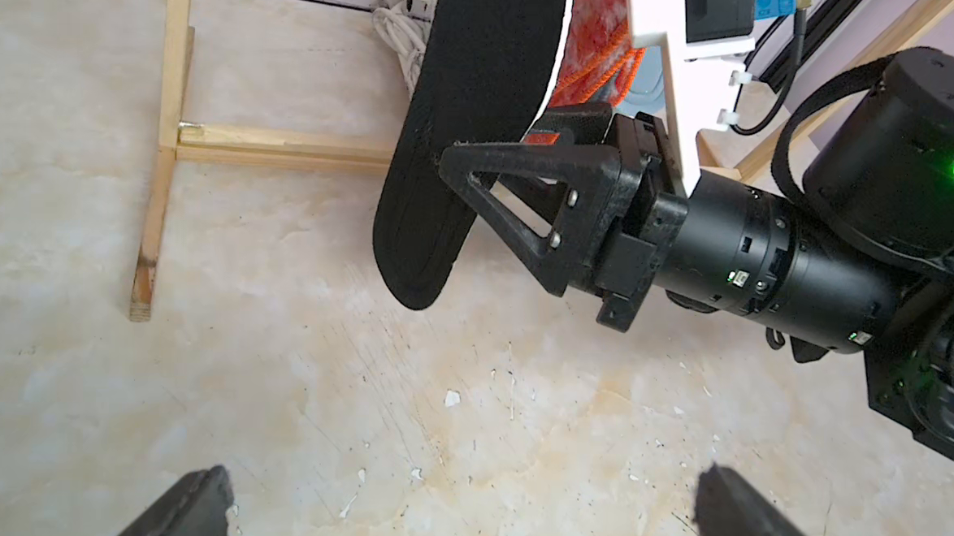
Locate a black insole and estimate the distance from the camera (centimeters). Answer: (487, 62), 26.5 cm
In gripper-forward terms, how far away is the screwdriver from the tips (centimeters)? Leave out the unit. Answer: not visible
